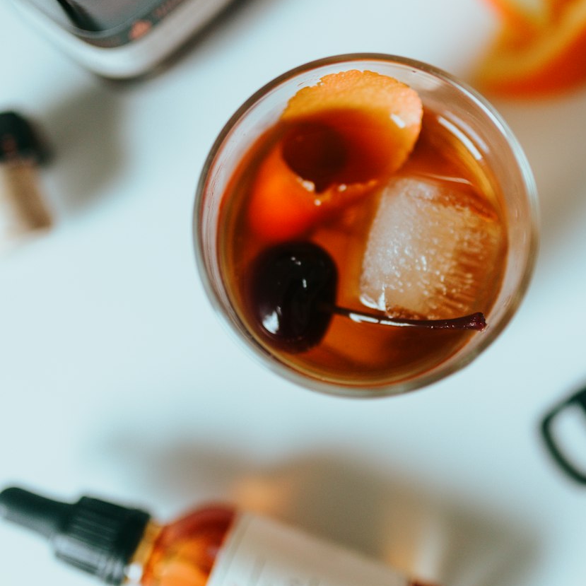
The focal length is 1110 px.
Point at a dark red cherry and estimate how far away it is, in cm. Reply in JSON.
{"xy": [313, 298], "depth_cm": 28.1}
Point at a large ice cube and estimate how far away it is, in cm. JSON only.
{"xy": [431, 250], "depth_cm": 28.0}
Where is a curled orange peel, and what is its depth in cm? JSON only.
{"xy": [337, 150], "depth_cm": 28.9}
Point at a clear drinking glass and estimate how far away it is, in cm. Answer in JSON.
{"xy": [464, 133], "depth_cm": 29.3}
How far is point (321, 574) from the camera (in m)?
0.29
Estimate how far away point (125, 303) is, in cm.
32.6
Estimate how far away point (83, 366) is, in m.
0.33
